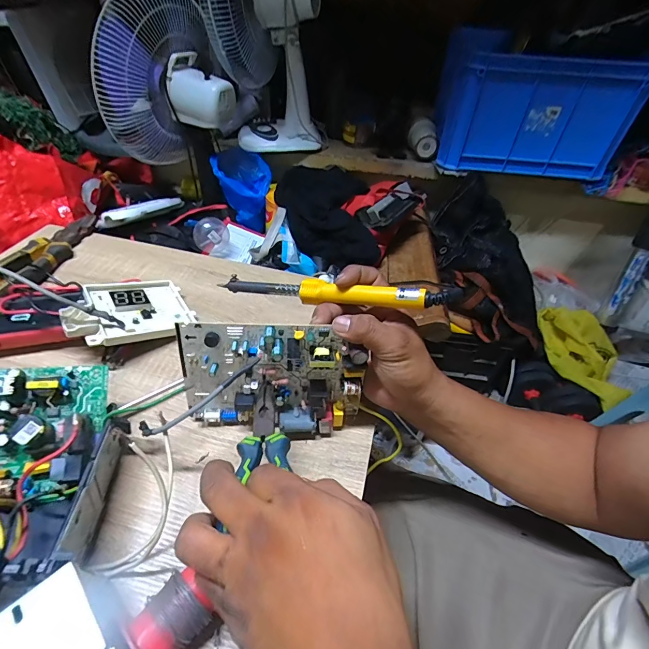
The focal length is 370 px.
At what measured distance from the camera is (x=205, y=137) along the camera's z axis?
102.8 centimetres

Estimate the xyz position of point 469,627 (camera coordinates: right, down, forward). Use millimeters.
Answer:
(150, 312, 382)

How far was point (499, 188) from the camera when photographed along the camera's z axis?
1.227m

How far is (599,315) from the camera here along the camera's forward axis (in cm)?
135.5

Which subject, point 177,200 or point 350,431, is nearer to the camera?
point 350,431

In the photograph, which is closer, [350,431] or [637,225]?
[350,431]

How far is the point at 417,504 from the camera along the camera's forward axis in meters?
0.474

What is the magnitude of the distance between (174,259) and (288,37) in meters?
0.744

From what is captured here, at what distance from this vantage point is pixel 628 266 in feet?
4.207

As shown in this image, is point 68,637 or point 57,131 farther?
point 57,131

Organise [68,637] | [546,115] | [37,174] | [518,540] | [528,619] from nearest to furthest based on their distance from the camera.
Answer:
[68,637]
[528,619]
[518,540]
[37,174]
[546,115]

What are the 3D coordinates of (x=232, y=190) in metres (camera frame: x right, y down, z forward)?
(-0.271, -0.395, 1.093)

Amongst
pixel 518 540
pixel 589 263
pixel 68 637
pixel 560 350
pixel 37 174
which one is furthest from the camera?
pixel 589 263

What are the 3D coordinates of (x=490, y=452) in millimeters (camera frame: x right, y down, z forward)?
(165, 127, 368)

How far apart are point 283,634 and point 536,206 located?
1458mm

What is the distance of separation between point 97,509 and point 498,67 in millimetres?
1194

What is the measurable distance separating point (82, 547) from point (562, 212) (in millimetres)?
1547

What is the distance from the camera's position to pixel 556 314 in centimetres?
128.5

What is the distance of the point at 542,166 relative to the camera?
3.756 feet

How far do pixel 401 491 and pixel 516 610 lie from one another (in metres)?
0.167

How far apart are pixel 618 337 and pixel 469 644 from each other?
4.719 feet

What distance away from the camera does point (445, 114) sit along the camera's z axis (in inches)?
43.85

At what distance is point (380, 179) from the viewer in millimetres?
1222
